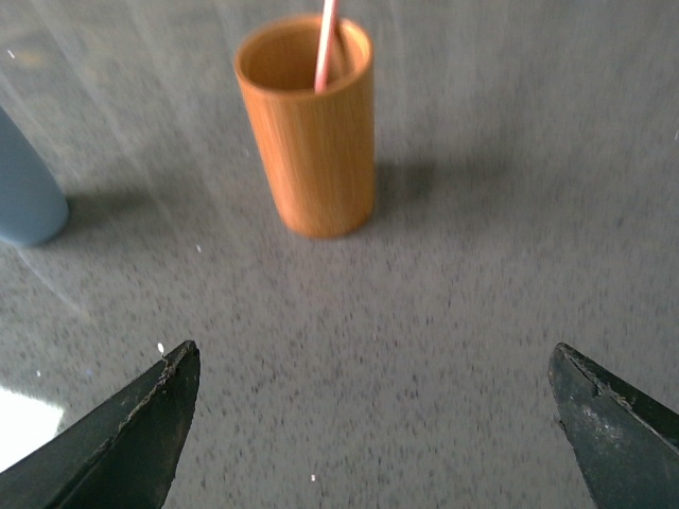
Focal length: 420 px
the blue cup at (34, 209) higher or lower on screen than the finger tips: Higher
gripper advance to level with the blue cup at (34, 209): 21.4 centimeters
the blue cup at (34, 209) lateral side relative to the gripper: Left
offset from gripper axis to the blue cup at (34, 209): Left: 23.8 centimeters, down: 5.5 centimeters
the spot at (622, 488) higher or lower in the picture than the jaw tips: Lower
